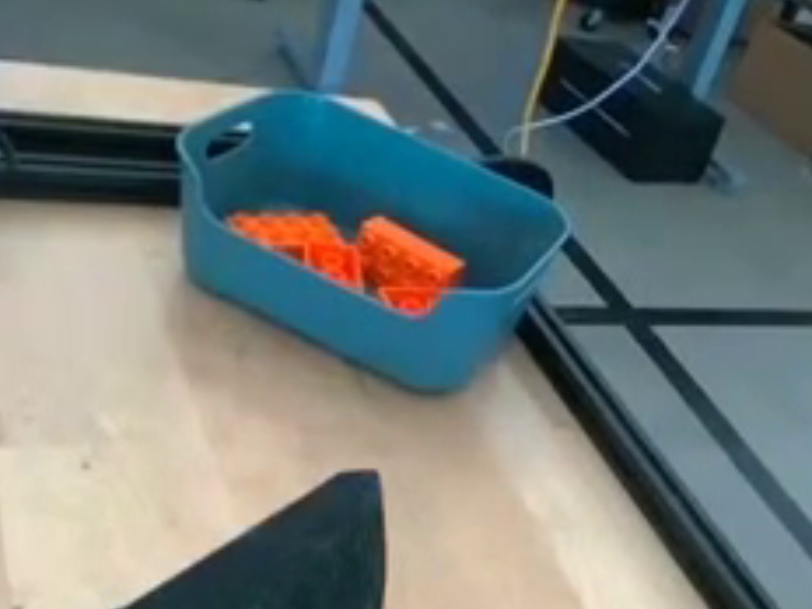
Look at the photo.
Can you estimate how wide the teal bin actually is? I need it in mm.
~204 millimetres
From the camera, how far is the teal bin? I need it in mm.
~691 millimetres
